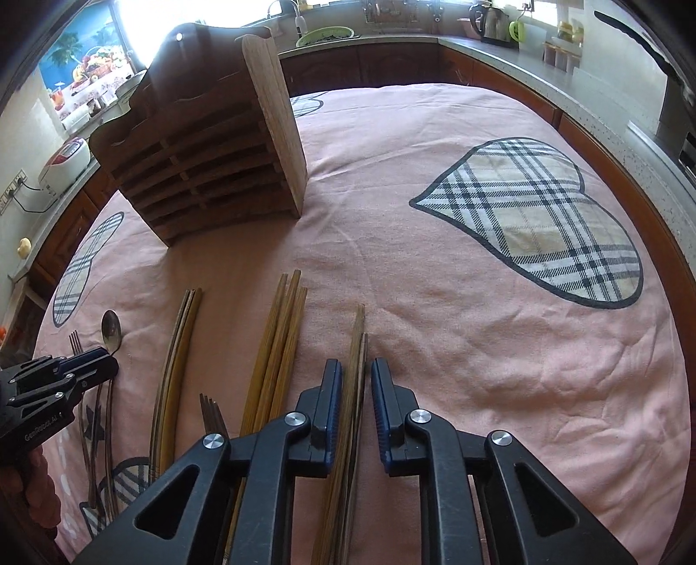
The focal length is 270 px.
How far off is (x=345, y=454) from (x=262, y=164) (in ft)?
0.531

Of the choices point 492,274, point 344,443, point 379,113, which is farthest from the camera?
point 379,113

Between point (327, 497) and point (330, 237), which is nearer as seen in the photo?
point (327, 497)

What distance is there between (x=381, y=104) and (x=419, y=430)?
0.355m

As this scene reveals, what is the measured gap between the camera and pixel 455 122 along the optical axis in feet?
0.744

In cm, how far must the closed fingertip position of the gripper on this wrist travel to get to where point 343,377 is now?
1.3

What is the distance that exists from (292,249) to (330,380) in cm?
9.2

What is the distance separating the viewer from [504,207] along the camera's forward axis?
15.5 centimetres

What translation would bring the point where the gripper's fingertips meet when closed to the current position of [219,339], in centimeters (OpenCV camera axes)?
(-7.7, -1.3, 0.8)

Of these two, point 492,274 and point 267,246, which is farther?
point 267,246

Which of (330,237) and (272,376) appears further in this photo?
(330,237)

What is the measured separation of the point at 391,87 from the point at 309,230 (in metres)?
0.346

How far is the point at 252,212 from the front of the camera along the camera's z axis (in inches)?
6.92

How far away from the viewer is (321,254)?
0.517 feet

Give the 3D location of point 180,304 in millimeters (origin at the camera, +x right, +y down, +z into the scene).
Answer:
(-118, 4, 156)

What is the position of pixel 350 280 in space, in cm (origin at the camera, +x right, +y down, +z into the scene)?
(-0.1, -1.0, 14.5)

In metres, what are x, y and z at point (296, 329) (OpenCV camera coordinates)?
(-0.028, 0.016, 0.132)

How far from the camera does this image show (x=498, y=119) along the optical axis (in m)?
0.227

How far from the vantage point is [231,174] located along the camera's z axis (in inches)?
5.78

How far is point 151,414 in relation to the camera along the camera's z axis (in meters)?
0.117

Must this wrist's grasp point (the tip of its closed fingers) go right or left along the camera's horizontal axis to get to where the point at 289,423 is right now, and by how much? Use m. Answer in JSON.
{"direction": "left", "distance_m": 0.021}

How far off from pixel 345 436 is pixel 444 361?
5.4 cm

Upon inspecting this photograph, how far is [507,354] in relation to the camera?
109 millimetres

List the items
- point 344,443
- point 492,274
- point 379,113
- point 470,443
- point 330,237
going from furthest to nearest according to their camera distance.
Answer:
point 379,113, point 330,237, point 492,274, point 344,443, point 470,443

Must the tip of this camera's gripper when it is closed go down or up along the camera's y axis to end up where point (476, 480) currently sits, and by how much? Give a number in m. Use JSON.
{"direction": "down", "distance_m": 0.021}

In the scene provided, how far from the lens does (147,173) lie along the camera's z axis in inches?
5.14

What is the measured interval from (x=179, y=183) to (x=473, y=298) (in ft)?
0.654
